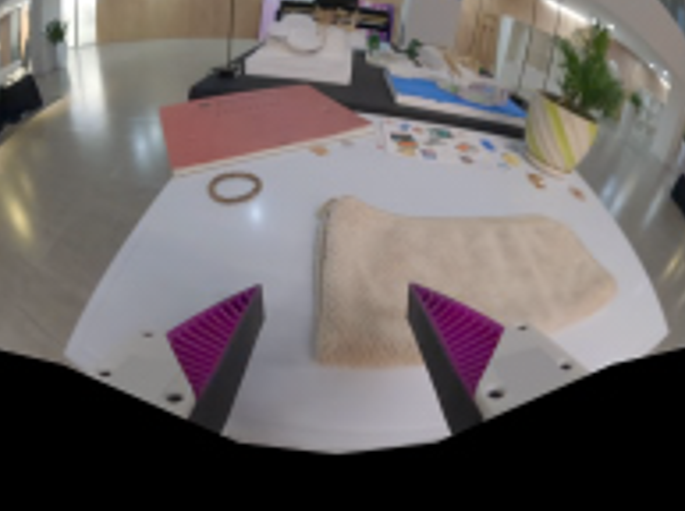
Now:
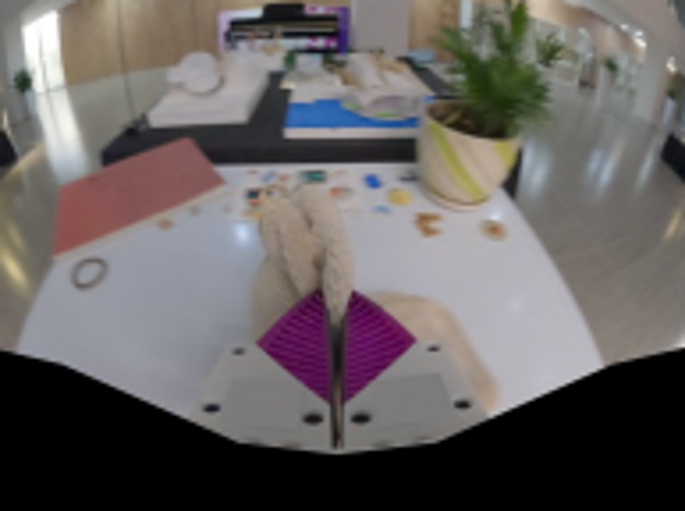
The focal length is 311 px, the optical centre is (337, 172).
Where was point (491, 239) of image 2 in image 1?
[577, 199]
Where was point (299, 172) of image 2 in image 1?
[429, 128]
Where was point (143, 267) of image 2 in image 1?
[310, 183]
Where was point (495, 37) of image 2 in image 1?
[588, 50]
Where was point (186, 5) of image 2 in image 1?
out of view
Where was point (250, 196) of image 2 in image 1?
[394, 139]
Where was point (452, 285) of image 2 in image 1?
[565, 222]
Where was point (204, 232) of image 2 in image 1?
[364, 160]
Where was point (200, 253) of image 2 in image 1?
[370, 176]
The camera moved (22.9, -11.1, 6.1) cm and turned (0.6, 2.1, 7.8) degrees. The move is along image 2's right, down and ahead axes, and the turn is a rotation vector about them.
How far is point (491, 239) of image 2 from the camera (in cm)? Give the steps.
In image 1: (577, 199)
Lens distortion: too large to triangulate
Depth ≈ 44.2 cm
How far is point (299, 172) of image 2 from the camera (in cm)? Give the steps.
In image 1: (429, 128)
Lens distortion: small
Corrected for the turn = (429, 128) rotated by (-0.6, -2.1, -7.8) degrees = (410, 121)
Disparity in x = 410 − 299 = 111 px
Pixels from centre = 410 − 337 = 73 px
Depth = (focal length × move right − pixels from centre × move ahead) ÷ disparity = (311 × 22.9 − 73 × 6.1) ÷ 111 = (7121.9 − 445.3) ÷ 111 = 6676.6 ÷ 111 = 60.1 cm
